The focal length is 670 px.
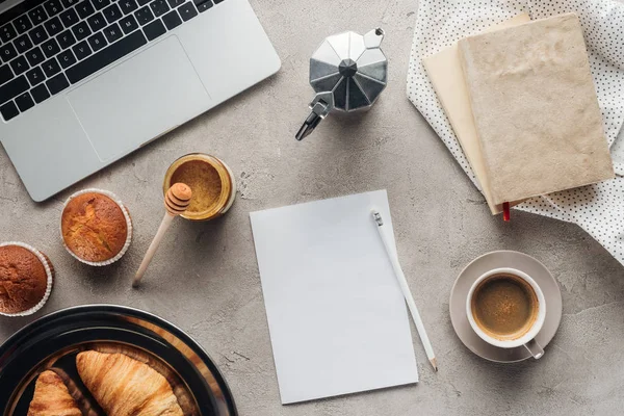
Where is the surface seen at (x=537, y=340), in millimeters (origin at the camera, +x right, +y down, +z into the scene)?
(317, 187, 948)

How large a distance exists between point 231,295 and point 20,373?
0.29 metres

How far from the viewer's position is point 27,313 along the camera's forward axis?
3.03 feet

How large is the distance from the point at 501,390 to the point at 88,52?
0.75 metres

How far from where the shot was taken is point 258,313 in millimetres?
963

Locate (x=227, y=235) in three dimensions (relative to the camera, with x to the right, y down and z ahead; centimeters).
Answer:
(-12, 4, 97)

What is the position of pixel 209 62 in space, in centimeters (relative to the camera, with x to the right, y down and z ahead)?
(-14, -20, 93)

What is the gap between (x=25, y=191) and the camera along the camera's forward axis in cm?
96

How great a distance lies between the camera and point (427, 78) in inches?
37.6

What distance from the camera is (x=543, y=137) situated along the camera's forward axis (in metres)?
0.90

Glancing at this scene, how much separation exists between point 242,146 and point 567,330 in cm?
54

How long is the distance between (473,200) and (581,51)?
0.25 metres

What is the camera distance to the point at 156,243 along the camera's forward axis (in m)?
0.89

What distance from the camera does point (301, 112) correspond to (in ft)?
3.18

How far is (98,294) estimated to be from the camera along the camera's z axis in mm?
969

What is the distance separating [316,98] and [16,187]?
456 millimetres

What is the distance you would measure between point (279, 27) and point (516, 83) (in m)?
0.34

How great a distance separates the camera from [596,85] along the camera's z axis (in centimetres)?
94
